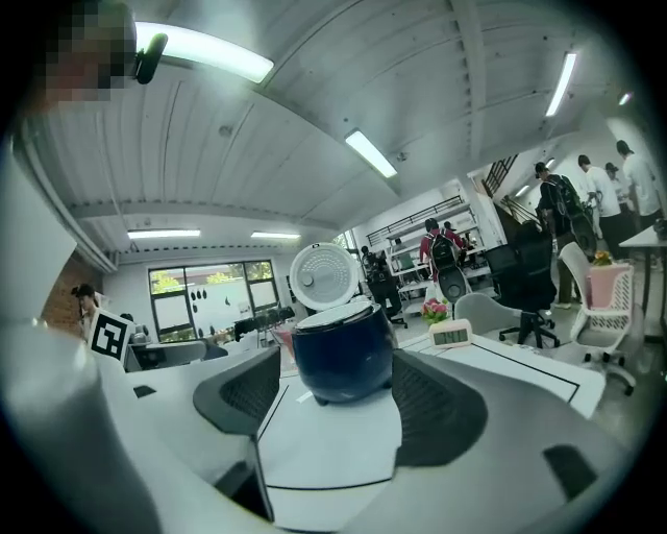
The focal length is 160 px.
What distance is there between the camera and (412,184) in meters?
3.090

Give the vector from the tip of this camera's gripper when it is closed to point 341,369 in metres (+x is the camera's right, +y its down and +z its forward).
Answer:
(0.021, 0.159, 0.204)

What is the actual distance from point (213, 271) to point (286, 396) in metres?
4.513

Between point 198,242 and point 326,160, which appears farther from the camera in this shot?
point 198,242

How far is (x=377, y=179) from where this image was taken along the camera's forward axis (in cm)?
272.9

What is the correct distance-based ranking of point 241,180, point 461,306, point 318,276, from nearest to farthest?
point 318,276
point 461,306
point 241,180

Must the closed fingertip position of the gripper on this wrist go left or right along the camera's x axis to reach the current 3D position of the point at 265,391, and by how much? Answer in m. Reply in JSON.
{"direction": "left", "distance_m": 0.030}

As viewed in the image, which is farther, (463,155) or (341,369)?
(463,155)

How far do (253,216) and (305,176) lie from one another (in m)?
1.278

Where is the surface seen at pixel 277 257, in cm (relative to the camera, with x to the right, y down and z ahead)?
(-180.6, -47.7, 478.8)

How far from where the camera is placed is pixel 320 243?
2.077 ft

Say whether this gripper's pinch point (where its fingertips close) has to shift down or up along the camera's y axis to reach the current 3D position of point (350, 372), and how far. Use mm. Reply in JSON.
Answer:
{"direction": "down", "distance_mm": 166}

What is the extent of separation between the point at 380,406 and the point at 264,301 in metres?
4.642

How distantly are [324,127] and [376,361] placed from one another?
214.8cm

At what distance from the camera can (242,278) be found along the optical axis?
416.3 centimetres

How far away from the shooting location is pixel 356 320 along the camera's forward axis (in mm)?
337

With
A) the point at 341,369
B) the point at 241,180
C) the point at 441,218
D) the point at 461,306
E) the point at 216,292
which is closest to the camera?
the point at 341,369

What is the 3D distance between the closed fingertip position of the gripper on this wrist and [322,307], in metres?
0.484

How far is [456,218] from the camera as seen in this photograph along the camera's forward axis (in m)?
2.794

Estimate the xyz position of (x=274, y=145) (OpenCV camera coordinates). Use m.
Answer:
(-0.729, -1.533, 1.529)

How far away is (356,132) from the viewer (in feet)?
4.313

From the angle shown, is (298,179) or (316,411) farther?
(298,179)

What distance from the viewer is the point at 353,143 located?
1458mm

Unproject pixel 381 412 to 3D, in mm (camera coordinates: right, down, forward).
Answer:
(107, 320, 280)

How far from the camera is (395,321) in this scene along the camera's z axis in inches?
111.48

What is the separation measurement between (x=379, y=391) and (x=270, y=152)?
2.403 meters

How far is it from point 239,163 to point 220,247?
2.889 meters
